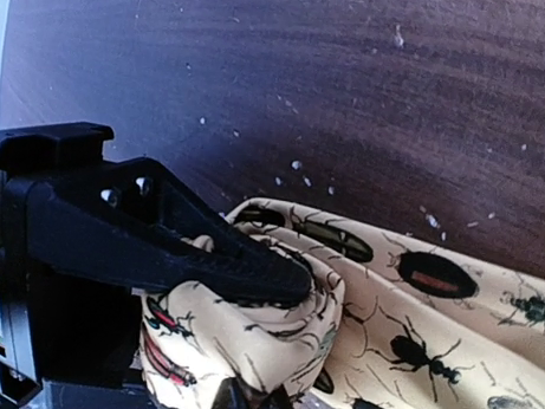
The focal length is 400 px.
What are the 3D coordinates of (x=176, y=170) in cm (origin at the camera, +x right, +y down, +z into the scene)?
(-4.5, -1.6, 18.6)

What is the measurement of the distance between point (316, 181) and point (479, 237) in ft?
0.18

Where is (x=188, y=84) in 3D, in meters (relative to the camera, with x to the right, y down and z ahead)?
(-0.038, -0.054, 0.173)

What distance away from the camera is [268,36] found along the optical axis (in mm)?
138

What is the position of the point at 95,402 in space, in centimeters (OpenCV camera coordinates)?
(-5.7, 6.6, 11.2)

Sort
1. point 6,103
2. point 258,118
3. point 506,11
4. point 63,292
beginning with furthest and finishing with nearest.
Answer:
1. point 6,103
2. point 258,118
3. point 63,292
4. point 506,11

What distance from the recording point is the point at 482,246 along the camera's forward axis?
96mm

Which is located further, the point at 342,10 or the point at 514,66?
the point at 342,10

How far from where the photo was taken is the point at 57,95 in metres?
0.31

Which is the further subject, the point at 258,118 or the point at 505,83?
the point at 258,118

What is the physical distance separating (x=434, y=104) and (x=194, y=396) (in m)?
0.10

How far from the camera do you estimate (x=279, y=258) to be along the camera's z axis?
11.9 cm

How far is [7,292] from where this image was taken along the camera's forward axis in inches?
3.94

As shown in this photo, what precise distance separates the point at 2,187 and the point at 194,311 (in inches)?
2.60

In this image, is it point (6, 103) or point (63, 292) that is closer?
point (63, 292)

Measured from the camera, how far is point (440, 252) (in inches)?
4.09

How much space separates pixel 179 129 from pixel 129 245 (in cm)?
9.7

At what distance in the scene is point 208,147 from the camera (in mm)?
168

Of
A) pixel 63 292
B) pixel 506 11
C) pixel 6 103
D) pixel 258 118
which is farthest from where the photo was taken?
pixel 6 103

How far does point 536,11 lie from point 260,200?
0.360 ft

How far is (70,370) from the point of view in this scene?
111 mm

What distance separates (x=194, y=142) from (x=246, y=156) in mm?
34

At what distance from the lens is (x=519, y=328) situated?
87 mm
